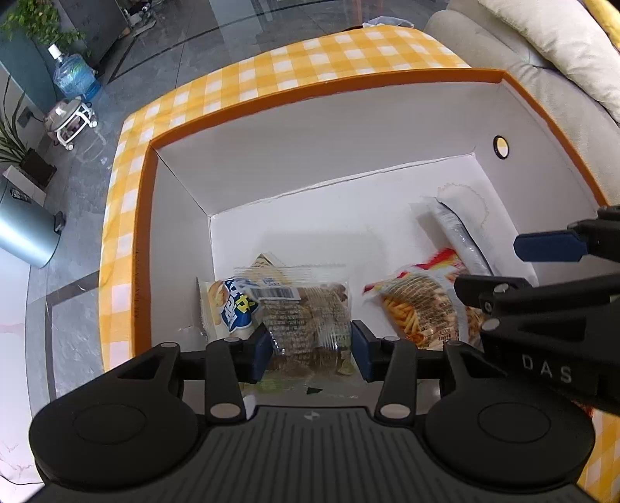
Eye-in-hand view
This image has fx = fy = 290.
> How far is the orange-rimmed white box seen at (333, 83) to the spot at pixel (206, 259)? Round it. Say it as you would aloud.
seven inches
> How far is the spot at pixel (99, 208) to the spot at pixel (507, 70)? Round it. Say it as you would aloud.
fifty-two inches
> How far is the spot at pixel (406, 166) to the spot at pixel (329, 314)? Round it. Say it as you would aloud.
seven inches
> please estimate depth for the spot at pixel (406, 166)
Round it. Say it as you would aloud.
ten inches
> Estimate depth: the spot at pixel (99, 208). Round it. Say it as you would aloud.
thirty-four inches
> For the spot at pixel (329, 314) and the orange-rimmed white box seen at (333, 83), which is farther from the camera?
the orange-rimmed white box seen at (333, 83)
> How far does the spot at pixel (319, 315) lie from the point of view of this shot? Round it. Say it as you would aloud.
five inches
